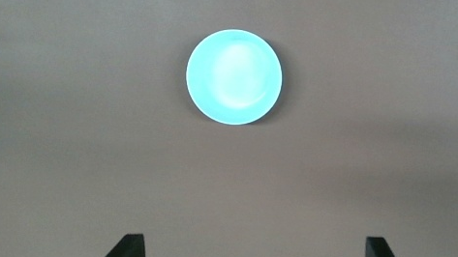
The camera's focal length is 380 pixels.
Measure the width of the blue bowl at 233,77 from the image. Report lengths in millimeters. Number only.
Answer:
122
